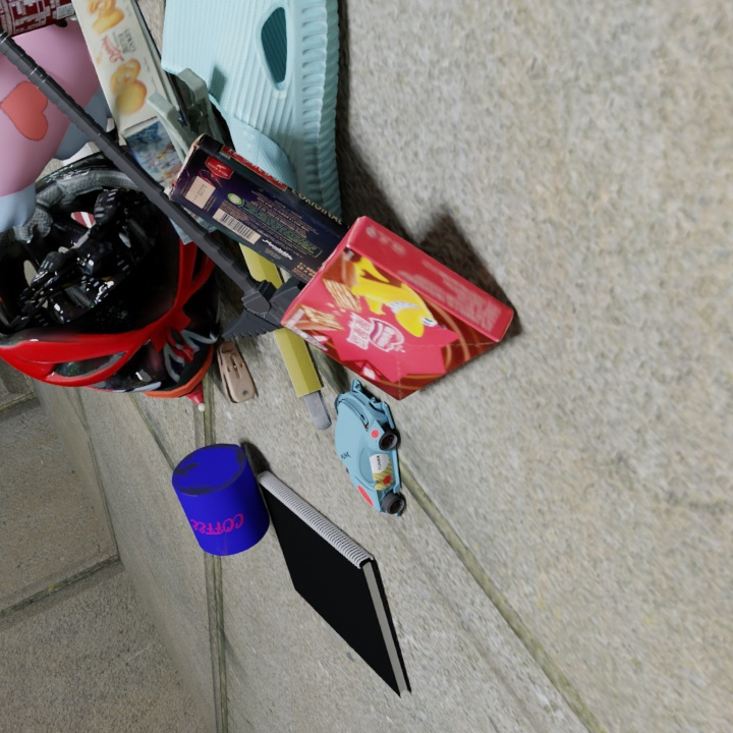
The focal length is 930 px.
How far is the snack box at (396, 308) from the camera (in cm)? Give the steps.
Endpoints: (340, 240), (499, 341)
Actual size ≈ 10.2 cm
Apparent size = √((499 - 340)² + (341 - 240)²) = 188 px
Depth = focal length × actual size / apparent size = 930 × 10.2 / 188 = 50.5 cm
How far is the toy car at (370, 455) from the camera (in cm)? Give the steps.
Endpoints: (361, 381), (373, 508)
Actual size ≈ 9.0 cm
Apparent size = √((373 - 361)² + (508 - 381)²) = 128 px
Depth = focal length × actual size / apparent size = 930 × 9.0 / 128 = 65.4 cm
